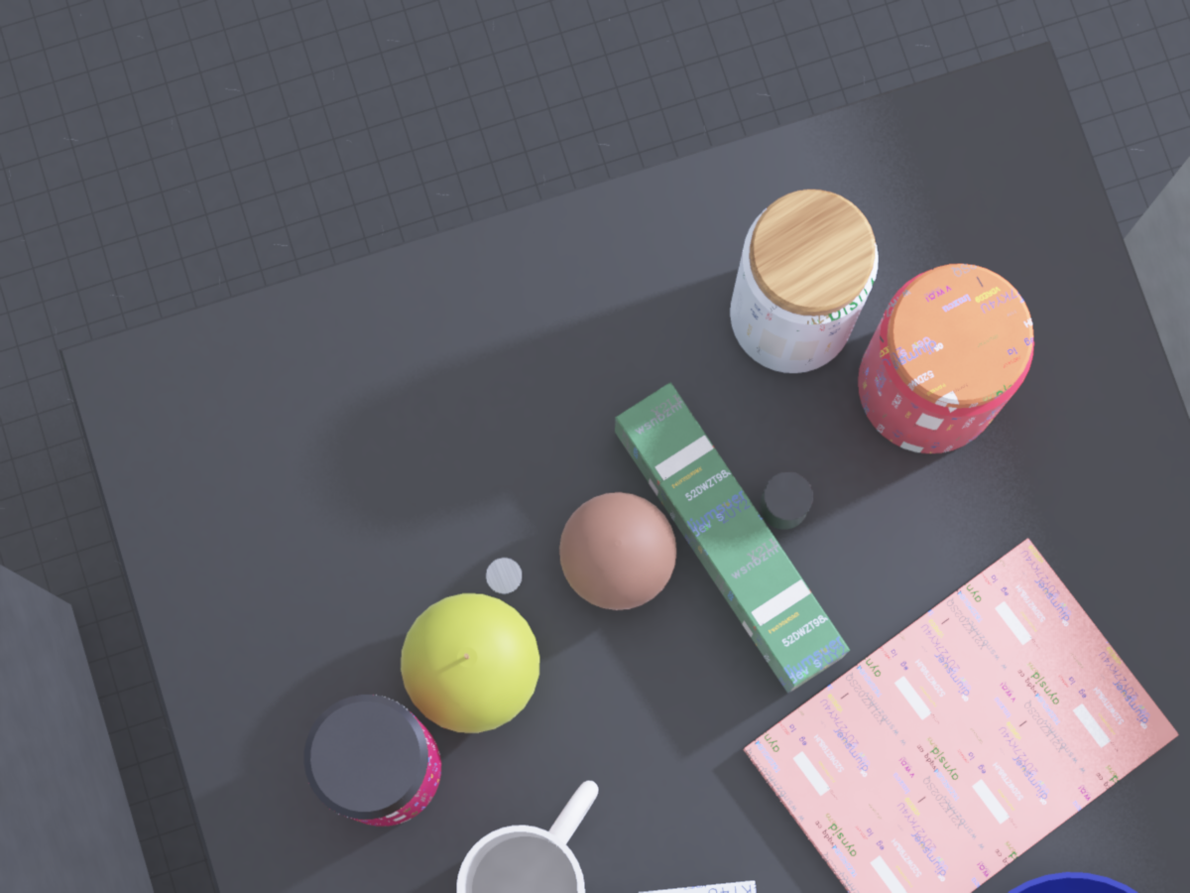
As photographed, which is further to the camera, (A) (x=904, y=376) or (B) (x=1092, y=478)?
(B) (x=1092, y=478)

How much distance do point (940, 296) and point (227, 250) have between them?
48.28 inches

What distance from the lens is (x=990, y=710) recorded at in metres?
1.461

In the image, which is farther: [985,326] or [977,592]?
[977,592]

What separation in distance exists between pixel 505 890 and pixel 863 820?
207 millimetres

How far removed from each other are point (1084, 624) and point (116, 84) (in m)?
1.352

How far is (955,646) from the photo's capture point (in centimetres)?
146.7

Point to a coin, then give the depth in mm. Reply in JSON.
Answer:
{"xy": [504, 575], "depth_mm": 1486}

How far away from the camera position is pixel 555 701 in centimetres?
147.6

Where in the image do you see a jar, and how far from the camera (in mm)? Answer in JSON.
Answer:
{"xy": [802, 280], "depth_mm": 1361}

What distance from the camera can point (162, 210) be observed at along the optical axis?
247.5 cm

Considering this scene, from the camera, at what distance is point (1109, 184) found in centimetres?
248.0

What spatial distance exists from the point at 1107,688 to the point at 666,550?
0.266m

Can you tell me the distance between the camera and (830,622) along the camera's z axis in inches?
56.54

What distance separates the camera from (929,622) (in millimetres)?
1469

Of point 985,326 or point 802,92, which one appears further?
point 802,92

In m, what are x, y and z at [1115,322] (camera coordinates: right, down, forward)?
(0.308, -0.073, 1.515)

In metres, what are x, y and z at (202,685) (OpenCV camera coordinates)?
(-0.227, 0.138, 1.477)

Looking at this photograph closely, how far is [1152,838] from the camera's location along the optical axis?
1.462 meters
